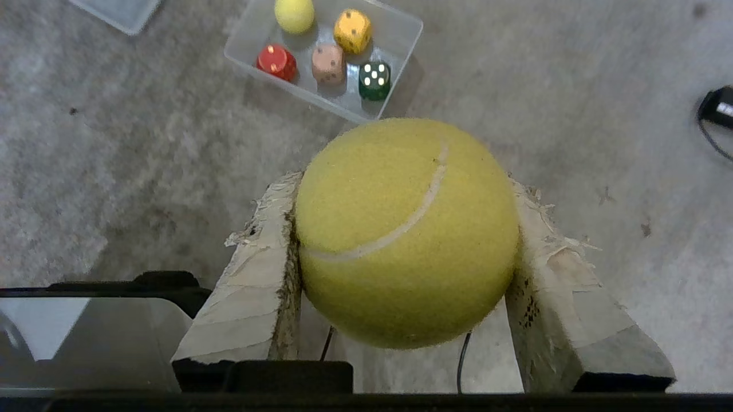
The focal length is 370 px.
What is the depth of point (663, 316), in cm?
59.6
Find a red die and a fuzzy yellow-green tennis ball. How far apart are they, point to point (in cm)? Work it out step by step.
Red die: at (276, 60), depth ≈ 59.0 cm
Fuzzy yellow-green tennis ball: at (301, 18), depth ≈ 59.7 cm
Gap in the image plane ≈ 8.4 cm
Depth gap = 59.7 - 59.0 = 0.7 cm
Total distance = sqrt(gap in the image plane^2 + depth gap^2) = sqrt(8.4^2 + 0.7^2) = 8.4 cm
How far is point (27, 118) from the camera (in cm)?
66.1
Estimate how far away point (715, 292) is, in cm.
60.2
